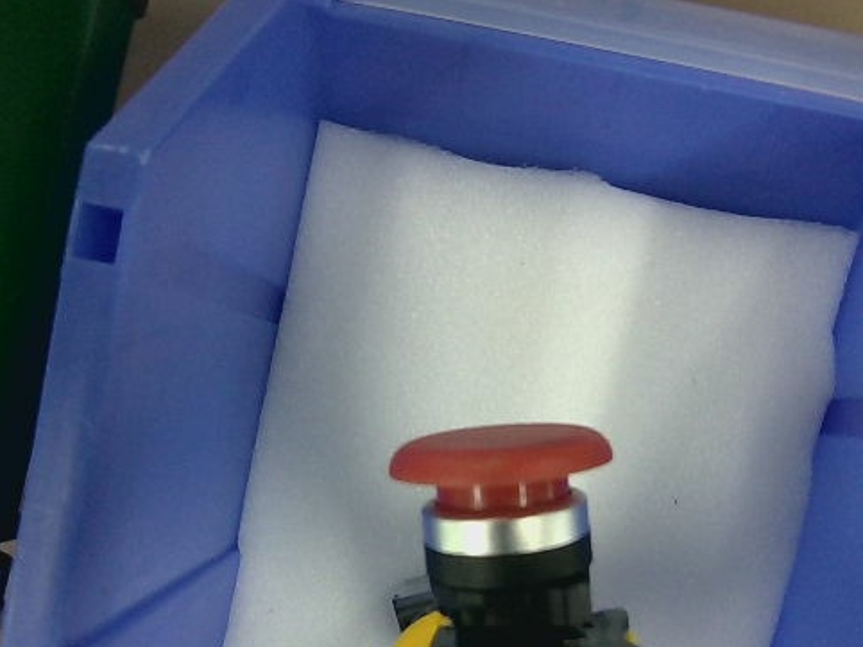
Please estimate the real-world length of the red button at (500, 457), taking its longest visible dimension.
[A] 1.9 centimetres
[B] 3.8 centimetres
[C] 15.6 centimetres
[D] 7.7 centimetres

B

Depth estimate for the foam at (724, 407), please.
[A] 14.8 centimetres
[B] 24.4 centimetres
[C] 40.4 centimetres

B

